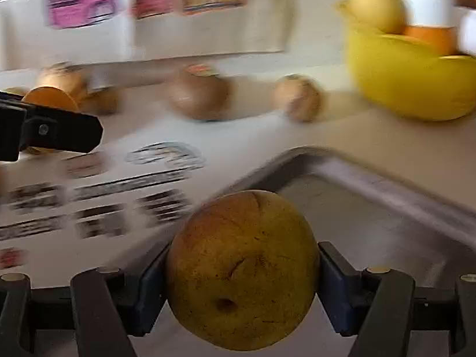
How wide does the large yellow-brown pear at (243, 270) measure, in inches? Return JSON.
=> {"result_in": 1.6}
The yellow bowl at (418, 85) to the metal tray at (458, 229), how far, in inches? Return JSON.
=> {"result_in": 6.6}
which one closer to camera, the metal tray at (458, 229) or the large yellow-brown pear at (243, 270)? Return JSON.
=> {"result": "large yellow-brown pear"}
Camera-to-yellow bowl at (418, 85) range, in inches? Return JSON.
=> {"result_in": 15.9}
